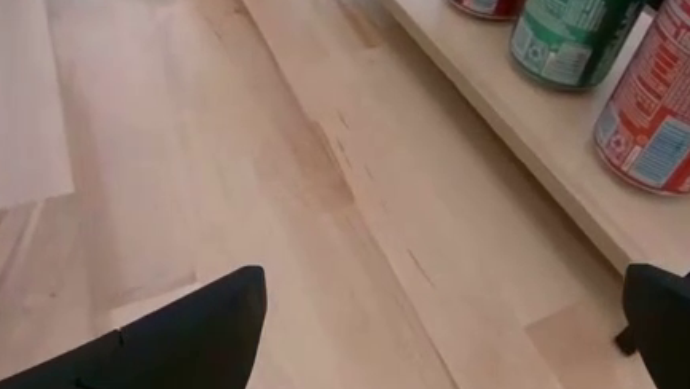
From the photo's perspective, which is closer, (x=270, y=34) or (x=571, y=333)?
(x=571, y=333)

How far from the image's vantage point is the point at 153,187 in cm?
29.7

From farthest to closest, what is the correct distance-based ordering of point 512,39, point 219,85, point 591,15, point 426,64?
1. point 426,64
2. point 219,85
3. point 512,39
4. point 591,15

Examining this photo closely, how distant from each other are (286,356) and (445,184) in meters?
0.141

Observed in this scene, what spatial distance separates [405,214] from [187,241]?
118 mm

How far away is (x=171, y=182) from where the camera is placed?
0.982ft

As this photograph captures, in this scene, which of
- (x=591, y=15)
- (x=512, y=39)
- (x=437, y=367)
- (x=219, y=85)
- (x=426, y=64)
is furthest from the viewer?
(x=426, y=64)

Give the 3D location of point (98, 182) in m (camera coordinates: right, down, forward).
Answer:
(-0.133, -0.006, 0.296)

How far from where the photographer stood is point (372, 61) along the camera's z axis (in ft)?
1.279

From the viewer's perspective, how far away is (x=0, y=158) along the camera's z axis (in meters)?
0.304

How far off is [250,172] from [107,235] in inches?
3.17

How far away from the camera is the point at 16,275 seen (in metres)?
0.257

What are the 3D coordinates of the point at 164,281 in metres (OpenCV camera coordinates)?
(-0.085, 0.042, 0.259)

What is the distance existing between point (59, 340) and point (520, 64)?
281 mm

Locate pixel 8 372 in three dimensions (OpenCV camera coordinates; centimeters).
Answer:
(-13.7, 7.3, 22.7)

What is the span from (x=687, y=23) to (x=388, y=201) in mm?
172

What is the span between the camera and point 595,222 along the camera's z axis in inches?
9.52

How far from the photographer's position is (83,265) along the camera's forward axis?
262 mm

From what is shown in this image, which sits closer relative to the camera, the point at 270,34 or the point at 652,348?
the point at 652,348

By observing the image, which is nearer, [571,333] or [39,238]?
[571,333]

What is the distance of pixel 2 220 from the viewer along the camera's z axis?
0.276 m

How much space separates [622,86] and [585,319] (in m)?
0.120

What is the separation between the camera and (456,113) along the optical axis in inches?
14.08
